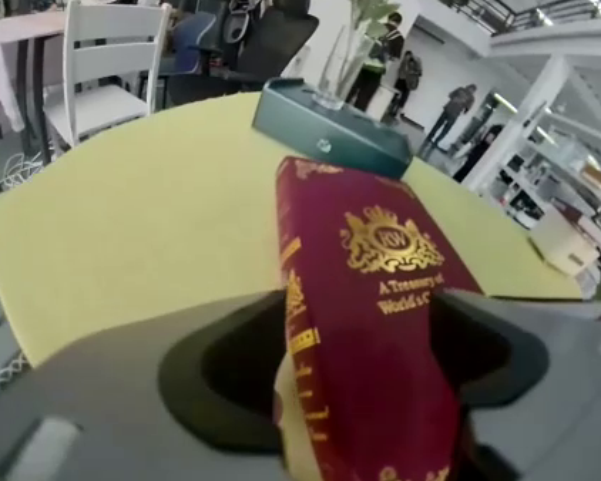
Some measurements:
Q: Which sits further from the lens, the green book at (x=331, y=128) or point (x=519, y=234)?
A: Point (x=519, y=234).
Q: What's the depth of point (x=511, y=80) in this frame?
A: 249.0 cm.
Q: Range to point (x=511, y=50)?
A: 141.8 cm.
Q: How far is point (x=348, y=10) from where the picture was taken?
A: 181.3 cm.
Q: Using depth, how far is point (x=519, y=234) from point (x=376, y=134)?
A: 56.2 cm.
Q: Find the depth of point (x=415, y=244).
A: 18.5 cm.
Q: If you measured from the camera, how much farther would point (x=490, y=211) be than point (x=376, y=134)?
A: 17.2 cm.
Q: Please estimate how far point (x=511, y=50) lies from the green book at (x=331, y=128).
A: 439.1 cm.
